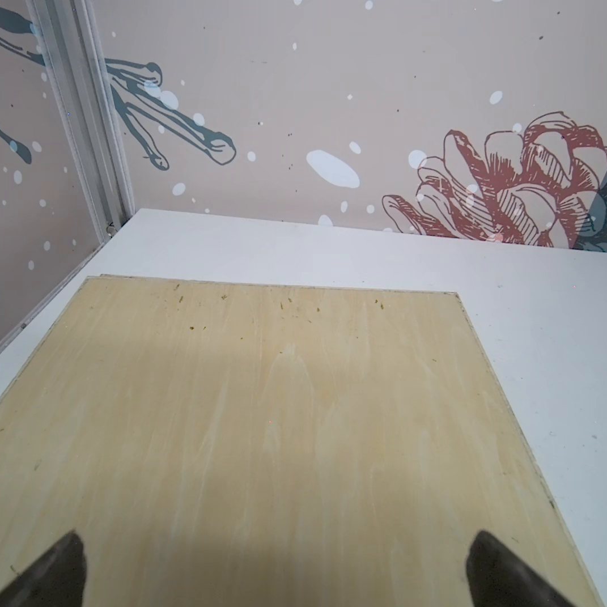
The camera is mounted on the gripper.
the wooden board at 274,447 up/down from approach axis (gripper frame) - down by 2 inches
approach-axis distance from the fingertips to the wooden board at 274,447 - 4 inches
